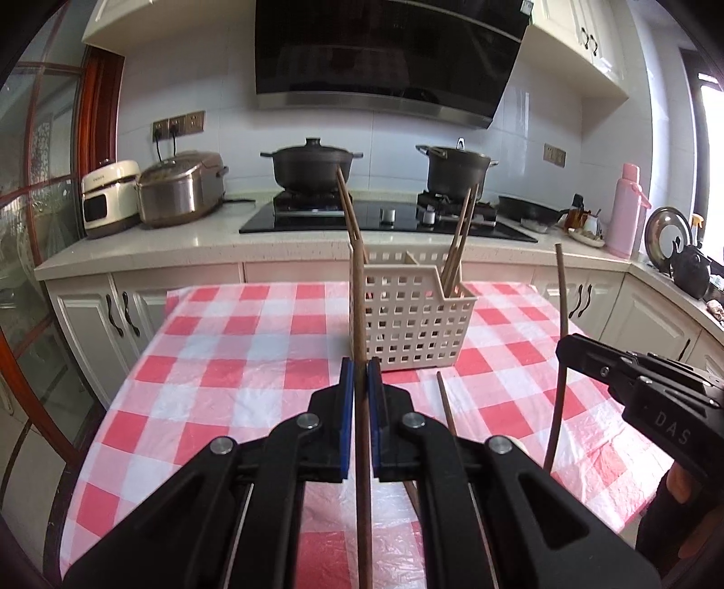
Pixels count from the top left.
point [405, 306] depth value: 30.3 centimeters.
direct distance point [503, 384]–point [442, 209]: 57.8 centimeters.
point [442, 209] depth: 76.5 centimeters.
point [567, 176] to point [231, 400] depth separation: 83.0 centimeters.
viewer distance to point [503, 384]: 32.9 centimeters.
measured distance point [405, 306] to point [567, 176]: 151.8 centimeters.
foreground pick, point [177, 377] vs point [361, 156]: Point [177, 377].
